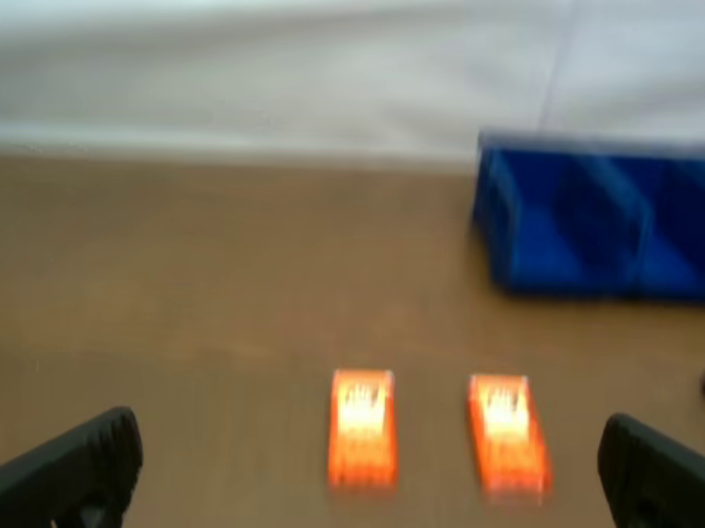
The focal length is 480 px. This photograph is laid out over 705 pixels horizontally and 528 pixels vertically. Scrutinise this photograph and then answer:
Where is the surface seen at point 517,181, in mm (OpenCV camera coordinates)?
(168, -84, 479)

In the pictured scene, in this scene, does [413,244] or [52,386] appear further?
[413,244]

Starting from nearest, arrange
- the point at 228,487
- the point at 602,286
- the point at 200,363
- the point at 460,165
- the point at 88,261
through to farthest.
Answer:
the point at 228,487 < the point at 200,363 < the point at 602,286 < the point at 88,261 < the point at 460,165

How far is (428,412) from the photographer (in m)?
0.292

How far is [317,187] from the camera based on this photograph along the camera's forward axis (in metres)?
0.539

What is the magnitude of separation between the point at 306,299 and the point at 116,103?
1.280 feet

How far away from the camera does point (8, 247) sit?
419mm

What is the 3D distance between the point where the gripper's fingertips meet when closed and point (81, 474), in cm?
5.1

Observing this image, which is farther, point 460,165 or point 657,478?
point 460,165

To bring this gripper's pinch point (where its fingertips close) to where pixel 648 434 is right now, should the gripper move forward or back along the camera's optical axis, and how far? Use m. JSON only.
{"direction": "back", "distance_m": 0.017}

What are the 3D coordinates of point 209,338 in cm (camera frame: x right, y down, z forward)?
(-10.1, 5.2, 33.8)

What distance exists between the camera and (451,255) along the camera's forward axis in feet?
1.429

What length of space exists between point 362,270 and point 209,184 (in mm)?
230

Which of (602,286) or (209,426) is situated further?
(602,286)

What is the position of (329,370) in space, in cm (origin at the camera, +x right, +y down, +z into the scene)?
(-1.5, 7.1, 31.9)

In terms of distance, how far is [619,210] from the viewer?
366mm

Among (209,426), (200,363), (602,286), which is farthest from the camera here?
(602,286)

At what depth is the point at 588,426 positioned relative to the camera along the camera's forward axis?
0.288 m

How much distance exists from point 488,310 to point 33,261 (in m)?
0.381

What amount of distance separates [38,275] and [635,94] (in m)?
0.633

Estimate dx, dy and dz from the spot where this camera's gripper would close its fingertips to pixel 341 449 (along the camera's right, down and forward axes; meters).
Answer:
(-0.007, 0.064, 0.159)

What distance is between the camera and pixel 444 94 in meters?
0.548

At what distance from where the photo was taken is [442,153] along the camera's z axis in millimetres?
592

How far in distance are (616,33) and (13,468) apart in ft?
2.000

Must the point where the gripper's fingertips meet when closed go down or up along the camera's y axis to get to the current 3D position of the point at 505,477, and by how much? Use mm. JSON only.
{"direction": "down", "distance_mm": 77}

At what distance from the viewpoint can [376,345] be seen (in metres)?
0.338

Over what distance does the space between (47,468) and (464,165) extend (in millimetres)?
578
